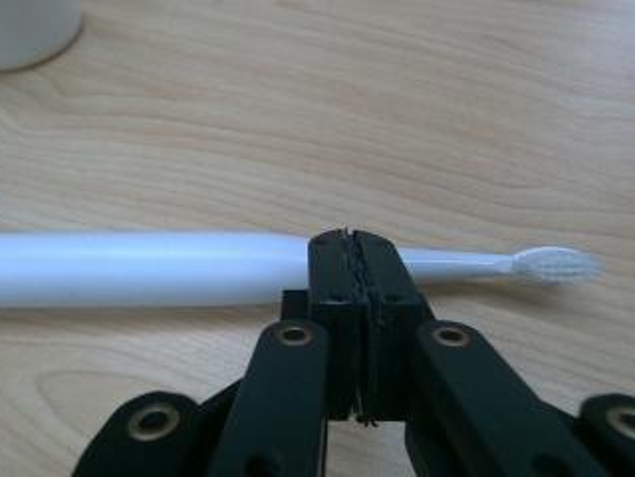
the point at 562,144 camera distance: 7.2 inches
measured depth of the point at 159,277: 5.3 inches
the point at 618,328 depth from viewpoint: 5.5 inches
farther of the point at 326,326 and the point at 193,108: The point at 193,108
real distance the point at 159,277 to the point at 618,328: 5.8 inches
